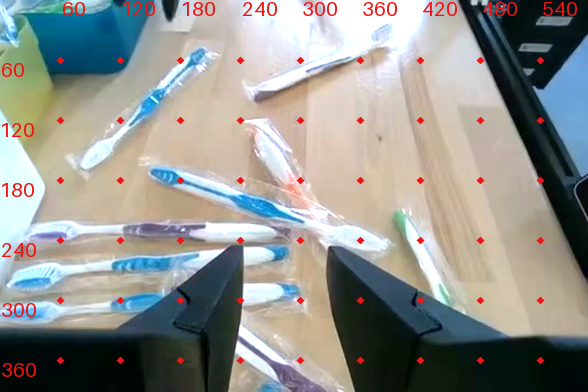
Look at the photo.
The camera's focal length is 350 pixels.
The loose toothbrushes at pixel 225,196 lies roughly 16.1 cm from the fingertips.
